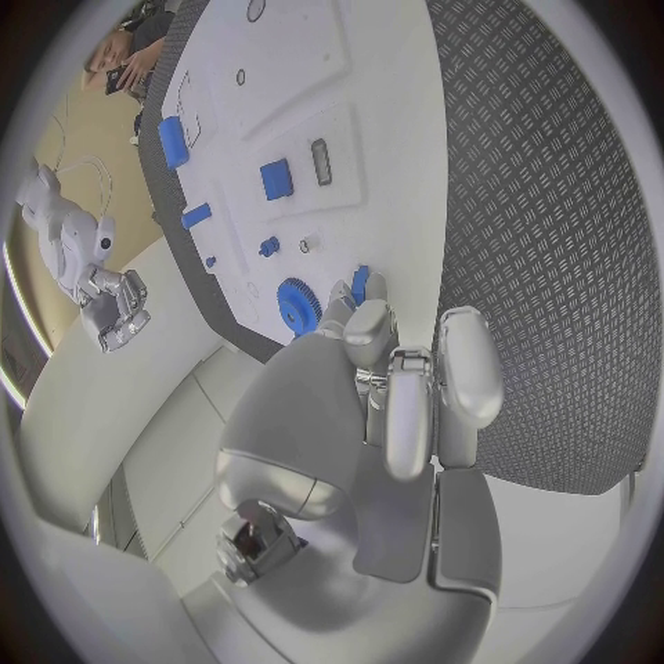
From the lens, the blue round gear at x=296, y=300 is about 0.184 m away.
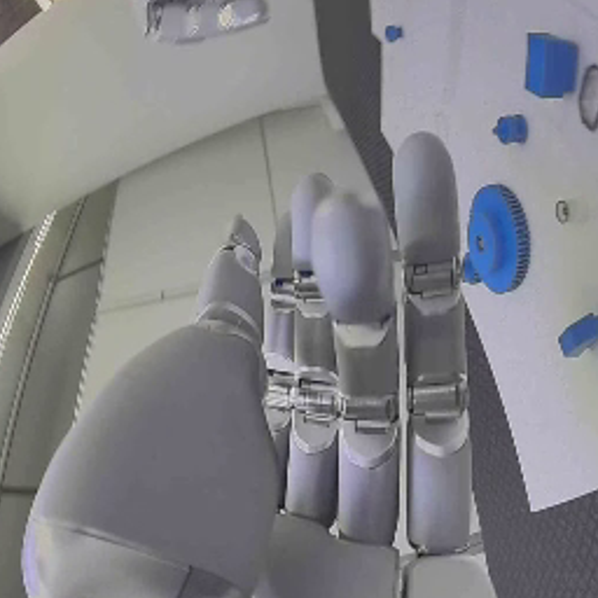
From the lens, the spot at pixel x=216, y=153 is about 1.407 m away.
